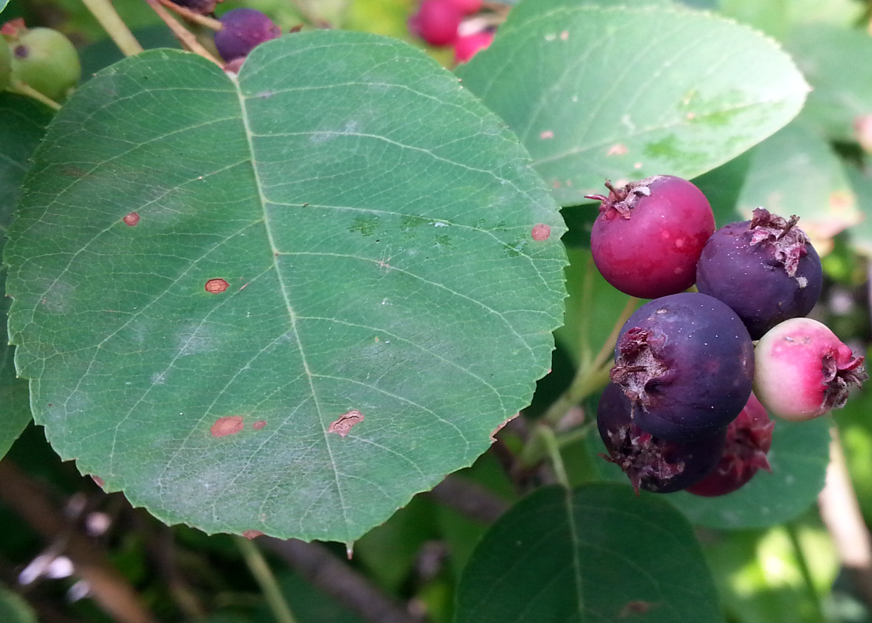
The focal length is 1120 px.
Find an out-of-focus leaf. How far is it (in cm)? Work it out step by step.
Location: (588, 561)
Edges: (466, 569), (704, 561)
Size in pixels = √((704 - 466)² + (569 - 561)²) = 238 px
Actual size ≈ 2.4 cm
Depth = focal length · actual size / size in pixels = 1120 · 2.4 / 238 = 11.3 cm
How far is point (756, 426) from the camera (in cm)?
10.4
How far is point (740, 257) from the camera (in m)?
0.09
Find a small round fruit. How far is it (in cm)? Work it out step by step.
Location: (684, 366)
Edges: (682, 292), (687, 440)
Size in pixels = √((687 - 682)² + (440 - 292)²) = 148 px
Actual size ≈ 1.1 cm
Depth = focal length · actual size / size in pixels = 1120 · 1.1 / 148 = 8.3 cm
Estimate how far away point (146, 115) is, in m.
0.10
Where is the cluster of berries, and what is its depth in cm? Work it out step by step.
Location: (710, 337)
Edges: (686, 180), (728, 492)
Size in pixels = √((728 - 686)² + (492 - 180)²) = 315 px
Actual size ≈ 2.5 cm
Depth = focal length · actual size / size in pixels = 1120 · 2.5 / 315 = 8.9 cm
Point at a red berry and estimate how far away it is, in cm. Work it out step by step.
Location: (651, 235)
Edges: (612, 285), (692, 184)
Size in pixels = √((692 - 612)² + (285 - 184)²) = 129 px
Actual size ≈ 1.1 cm
Depth = focal length · actual size / size in pixels = 1120 · 1.1 / 129 = 9.6 cm
